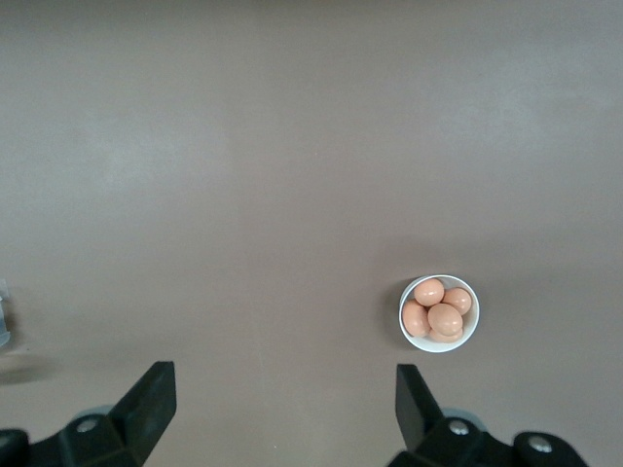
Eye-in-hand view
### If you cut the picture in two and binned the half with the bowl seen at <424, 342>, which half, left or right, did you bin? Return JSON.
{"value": "right"}

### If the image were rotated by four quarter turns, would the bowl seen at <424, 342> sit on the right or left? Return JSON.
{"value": "right"}

